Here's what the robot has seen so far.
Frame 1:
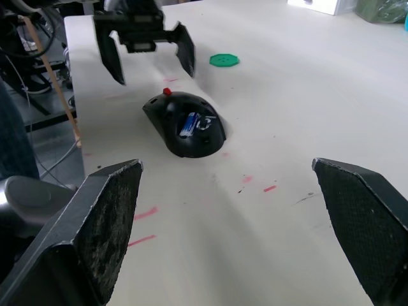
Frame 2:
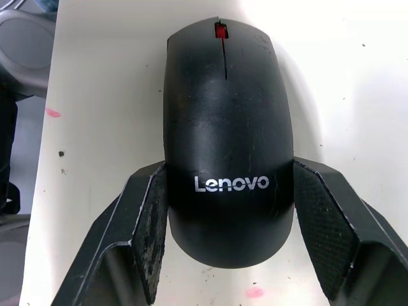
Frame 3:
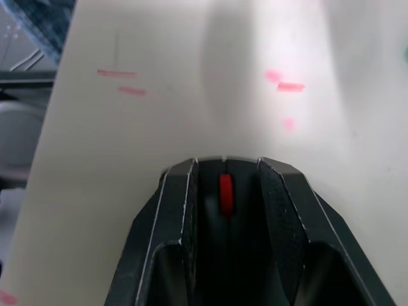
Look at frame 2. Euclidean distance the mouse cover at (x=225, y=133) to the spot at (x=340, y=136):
0.089 m.
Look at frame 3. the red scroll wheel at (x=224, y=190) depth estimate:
0.094 m.
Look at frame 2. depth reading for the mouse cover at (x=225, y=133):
0.087 m.
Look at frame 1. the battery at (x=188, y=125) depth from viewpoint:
0.239 m.
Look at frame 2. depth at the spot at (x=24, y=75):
0.282 m.
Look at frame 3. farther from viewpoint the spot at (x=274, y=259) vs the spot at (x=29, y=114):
The spot at (x=29, y=114).
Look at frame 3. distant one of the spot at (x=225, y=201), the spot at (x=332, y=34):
The spot at (x=332, y=34).
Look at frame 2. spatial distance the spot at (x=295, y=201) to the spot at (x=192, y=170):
0.040 m.
